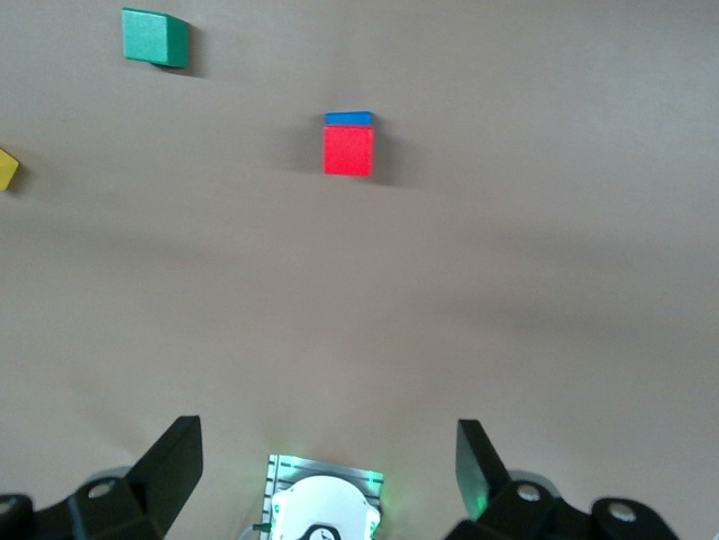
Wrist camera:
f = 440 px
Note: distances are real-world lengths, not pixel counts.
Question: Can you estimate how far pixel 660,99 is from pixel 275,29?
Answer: 45.5 centimetres

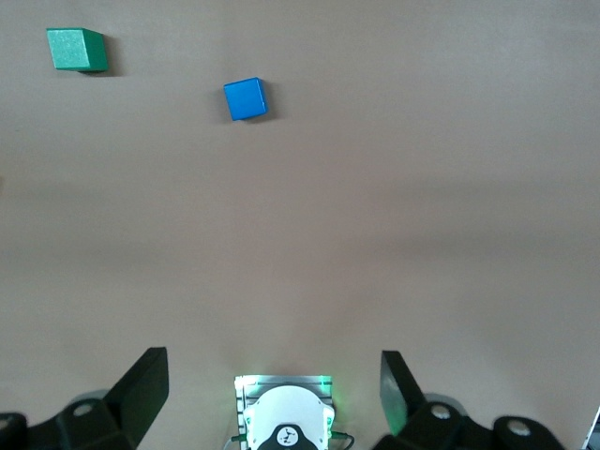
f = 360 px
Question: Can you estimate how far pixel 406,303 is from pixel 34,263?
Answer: 67.4 centimetres

